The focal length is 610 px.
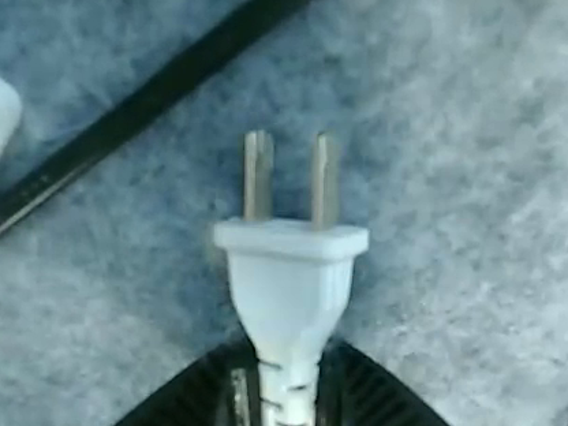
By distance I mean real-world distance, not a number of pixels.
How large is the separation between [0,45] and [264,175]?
47 mm

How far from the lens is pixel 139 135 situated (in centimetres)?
10.8

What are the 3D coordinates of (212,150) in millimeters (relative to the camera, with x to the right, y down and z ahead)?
(-12, -11, 108)

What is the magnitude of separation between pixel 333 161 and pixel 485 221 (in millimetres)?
31

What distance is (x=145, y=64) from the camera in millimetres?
104

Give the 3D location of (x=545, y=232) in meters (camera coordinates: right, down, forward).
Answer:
(0.048, 0.004, 0.111)

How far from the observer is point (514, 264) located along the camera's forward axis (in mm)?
113

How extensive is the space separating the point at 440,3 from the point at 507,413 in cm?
8.1

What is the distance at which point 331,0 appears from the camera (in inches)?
3.94

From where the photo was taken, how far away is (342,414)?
0.340 ft

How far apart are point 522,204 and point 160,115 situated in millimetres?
65

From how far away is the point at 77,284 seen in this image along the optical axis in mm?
118

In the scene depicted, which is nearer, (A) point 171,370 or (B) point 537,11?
(B) point 537,11

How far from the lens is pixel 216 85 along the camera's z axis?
10.5 centimetres

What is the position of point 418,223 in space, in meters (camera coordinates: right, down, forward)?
(0.025, 0.002, 0.111)

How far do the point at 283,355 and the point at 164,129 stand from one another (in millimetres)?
44

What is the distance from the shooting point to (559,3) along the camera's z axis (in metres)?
0.098

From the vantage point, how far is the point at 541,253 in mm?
112

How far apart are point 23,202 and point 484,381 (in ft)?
0.306

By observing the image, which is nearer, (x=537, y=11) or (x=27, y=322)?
(x=537, y=11)
